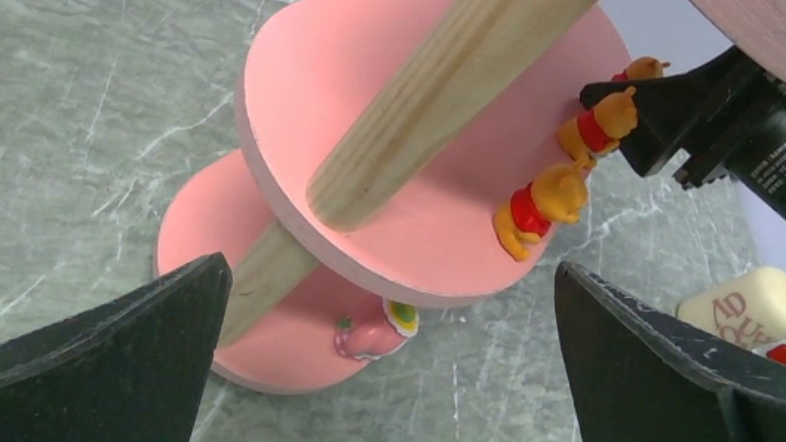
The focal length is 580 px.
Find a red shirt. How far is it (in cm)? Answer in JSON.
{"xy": [524, 211], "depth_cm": 27.2}
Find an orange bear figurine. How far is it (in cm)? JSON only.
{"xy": [553, 198], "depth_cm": 26.2}
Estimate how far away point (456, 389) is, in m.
0.467
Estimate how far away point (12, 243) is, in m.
0.344
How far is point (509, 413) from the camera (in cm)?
48.5
